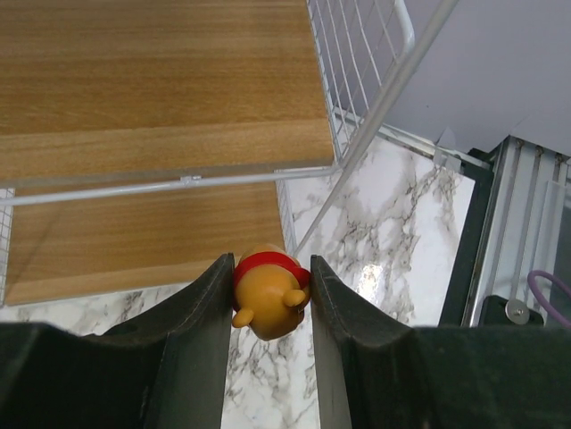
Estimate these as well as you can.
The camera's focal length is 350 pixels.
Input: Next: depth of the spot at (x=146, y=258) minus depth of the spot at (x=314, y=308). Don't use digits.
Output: two hundred sixty-two millimetres
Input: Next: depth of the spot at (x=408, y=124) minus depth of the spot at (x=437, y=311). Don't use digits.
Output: one hundred eighteen millimetres
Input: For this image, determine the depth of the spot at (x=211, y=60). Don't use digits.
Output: one hundred seventy-eight millimetres
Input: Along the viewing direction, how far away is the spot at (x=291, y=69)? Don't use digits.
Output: one hundred eighty millimetres
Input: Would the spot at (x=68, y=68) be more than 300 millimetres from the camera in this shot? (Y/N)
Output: N
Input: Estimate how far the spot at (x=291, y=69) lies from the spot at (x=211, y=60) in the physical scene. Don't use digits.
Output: forty-one millimetres
